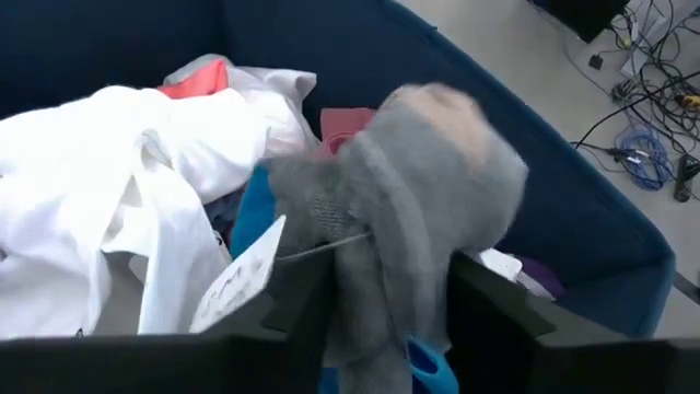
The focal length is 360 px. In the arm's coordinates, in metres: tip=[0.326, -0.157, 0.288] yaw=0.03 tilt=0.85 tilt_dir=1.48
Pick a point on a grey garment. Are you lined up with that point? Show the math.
Grey garment: at (421, 187)
Going straight down, the gripper lands at: (385, 259)
Error right in the picture ≈ 0.001 m
Error up in the picture ≈ 0.007 m
Picture right, in the arm's axes = (cos(yaw), sin(yaw)) = (cos(0.03), sin(0.03)) = (1.000, 0.030)
Picture up, in the arm's axes = (-sin(yaw), cos(yaw)) = (-0.030, 1.000)
Move = error right * picture right + error up * picture up = 0.001 * (1.000, 0.030) + 0.007 * (-0.030, 1.000) = (0.001, 0.007) m
Target = tip + move = (0.326, -0.157) + (0.001, 0.007) = (0.327, -0.150) m
Distance to move = sqrt(0.001^2 + 0.007^2) = 0.007 m
Lined up (within 0.02 m)? 0.007 < 0.02, so yes
